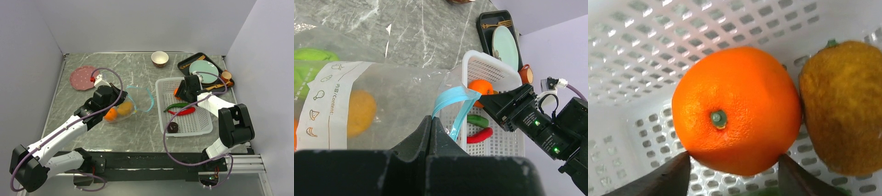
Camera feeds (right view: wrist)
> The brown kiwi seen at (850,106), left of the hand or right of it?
right
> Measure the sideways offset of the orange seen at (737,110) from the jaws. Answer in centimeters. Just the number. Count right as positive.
0.3
